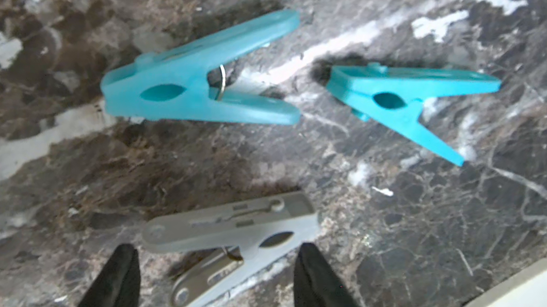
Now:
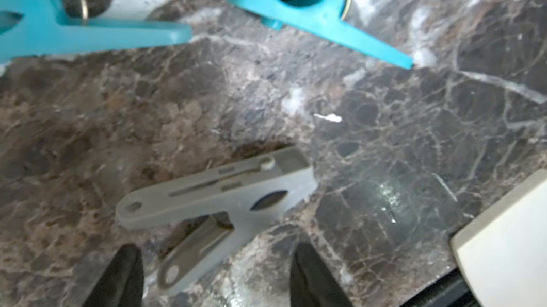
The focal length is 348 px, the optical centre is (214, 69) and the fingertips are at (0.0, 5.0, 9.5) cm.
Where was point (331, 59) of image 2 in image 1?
[394, 144]
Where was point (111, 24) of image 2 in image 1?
[239, 100]
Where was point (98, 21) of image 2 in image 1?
[228, 95]
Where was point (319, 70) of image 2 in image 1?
[383, 152]
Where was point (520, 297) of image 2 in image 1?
out of view
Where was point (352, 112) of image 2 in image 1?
[402, 189]
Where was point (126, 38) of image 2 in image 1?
[253, 116]
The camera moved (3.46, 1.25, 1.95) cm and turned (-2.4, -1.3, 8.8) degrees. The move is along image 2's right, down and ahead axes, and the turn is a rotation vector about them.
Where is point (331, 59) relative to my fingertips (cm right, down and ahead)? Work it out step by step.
In image 1: (394, 144)
Lens distortion: small
Corrected for the turn = (394, 144) rotated by (2.4, 1.3, -8.8) degrees = (411, 101)
Shift in x = 411 - 331 = 80 px
Pixels from centre = 411 - 214 = 197 px
Depth = (focal length · move right - pixels from centre · move ahead) / shift = (348 · 3.46 - 197 · 1.95) / 80 = (1204.08 - 384.15) / 80 = 819.93 / 80 = 10.2 cm
Right of the camera = (x - centre x) · depth / focal length = (331 - 214) · 10.2 / 348 = 3.4 cm
Down from the camera = (y - centre y) · depth / focal length = (59 - 69) · 10.2 / 348 = -0.3 cm
Offset = (right, down, depth) - fingertips = (3.4, -0.3, 10.2) - (0.0, 5.0, 9.5) = (3.4, -5.3, 0.7) cm
Between the fingers? no
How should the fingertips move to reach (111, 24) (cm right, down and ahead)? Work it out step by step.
In image 1: (239, 100)
Lens distortion: small
Corrected for the turn = (239, 100) rotated by (2.4, 1.3, -8.8) degrees = (250, 81)
Shift in x = 250 - 111 = 139 px
Pixels from centre = 250 - 214 = 36 px
Depth = (focal length · move right - pixels from centre · move ahead) / shift = (348 · 3.46 - 36 · 1.95) / 139 = (1204.08 - 70.2) / 139 = 1133.88 / 139 = 8.2 cm
Right of the camera = (x - centre x) · depth / focal length = (111 - 214) · 8.2 / 348 = -2.4 cm
Down from the camera = (y - centre y) · depth / focal length = (24 - 69) · 8.2 / 348 = -1.1 cm
Offset = (right, down, depth) - fingertips = (-2.4, -1.1, 8.2) - (0.0, 5.0, 9.5) = (-2.4, -6.1, -1.3) cm
Between the fingers? no
